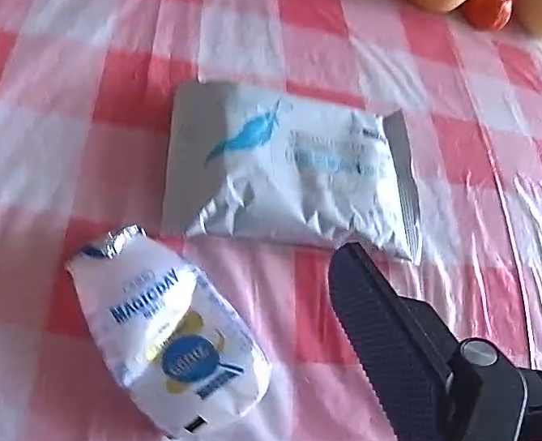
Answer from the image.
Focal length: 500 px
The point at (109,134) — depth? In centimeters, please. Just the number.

24.6

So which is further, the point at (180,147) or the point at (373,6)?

point at (373,6)

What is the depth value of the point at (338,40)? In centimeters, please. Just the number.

34.2

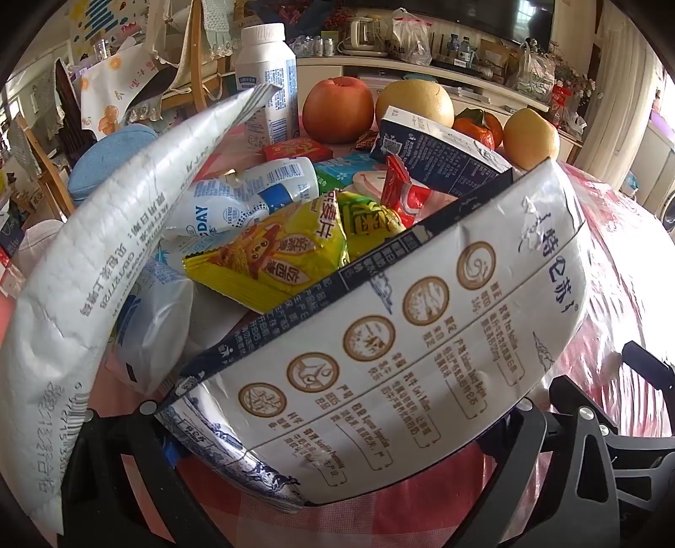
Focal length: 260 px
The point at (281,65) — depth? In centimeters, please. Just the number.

16.9

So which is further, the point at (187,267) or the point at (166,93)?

point at (166,93)

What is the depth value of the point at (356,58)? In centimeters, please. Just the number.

85.8

